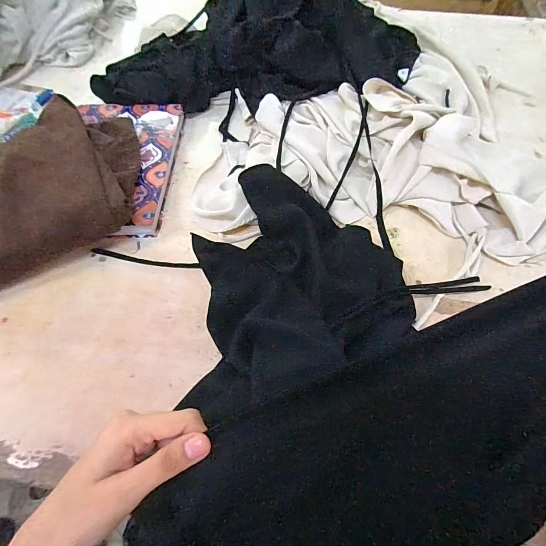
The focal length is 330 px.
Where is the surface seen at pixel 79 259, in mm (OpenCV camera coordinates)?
(-264, -17, 479)

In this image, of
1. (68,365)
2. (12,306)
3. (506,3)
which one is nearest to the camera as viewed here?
(68,365)

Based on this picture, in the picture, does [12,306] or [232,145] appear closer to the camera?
[12,306]

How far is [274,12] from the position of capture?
24.70 inches

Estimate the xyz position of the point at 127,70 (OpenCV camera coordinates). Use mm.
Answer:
(-266, -374, 651)

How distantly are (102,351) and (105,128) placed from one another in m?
0.38

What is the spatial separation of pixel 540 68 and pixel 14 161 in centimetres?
98.7

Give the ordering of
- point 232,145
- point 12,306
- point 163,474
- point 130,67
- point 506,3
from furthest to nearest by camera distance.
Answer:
point 506,3, point 130,67, point 232,145, point 12,306, point 163,474

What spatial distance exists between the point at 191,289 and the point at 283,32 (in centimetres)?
50.2

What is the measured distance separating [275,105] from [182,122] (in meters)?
0.19

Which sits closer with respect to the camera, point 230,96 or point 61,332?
point 61,332

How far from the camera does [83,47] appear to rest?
78.7cm

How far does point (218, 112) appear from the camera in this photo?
0.67m

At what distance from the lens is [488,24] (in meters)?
0.82

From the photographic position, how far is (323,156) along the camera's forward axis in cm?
52.5

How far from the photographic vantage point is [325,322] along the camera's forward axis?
0.40 m

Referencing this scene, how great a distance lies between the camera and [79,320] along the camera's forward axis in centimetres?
43.2

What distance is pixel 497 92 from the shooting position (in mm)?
666

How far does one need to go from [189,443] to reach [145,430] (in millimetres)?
30

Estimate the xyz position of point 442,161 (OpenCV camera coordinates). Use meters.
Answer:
(0.252, -0.164, 0.479)

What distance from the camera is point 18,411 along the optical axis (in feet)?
1.25

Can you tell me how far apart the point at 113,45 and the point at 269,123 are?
53.4 cm
